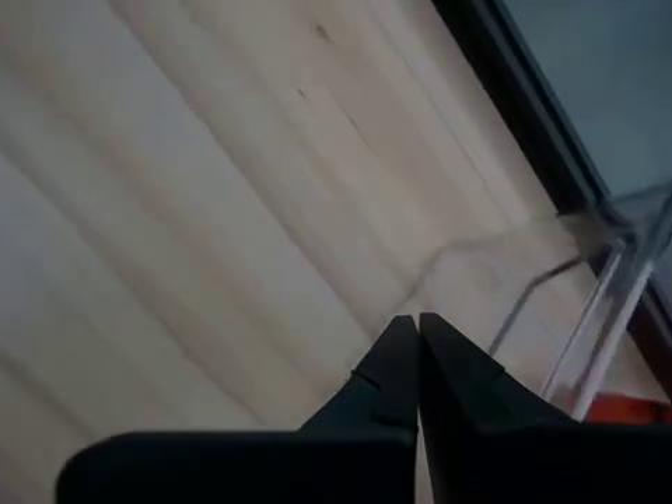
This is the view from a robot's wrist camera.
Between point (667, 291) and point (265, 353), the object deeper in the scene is point (667, 291).
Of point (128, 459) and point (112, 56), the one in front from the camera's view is point (128, 459).
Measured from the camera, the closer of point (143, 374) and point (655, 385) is point (143, 374).
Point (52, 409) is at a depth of 0.141 m.
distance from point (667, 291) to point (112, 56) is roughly 0.300 m
